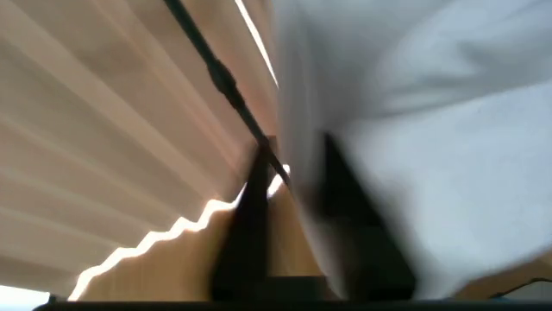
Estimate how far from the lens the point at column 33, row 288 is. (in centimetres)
118.8 centimetres
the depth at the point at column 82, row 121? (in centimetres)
78.5 centimetres
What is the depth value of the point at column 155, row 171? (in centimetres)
102.4 centimetres
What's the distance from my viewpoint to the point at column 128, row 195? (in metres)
1.060 metres
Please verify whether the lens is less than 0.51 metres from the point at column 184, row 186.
no
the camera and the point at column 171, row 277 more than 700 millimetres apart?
yes
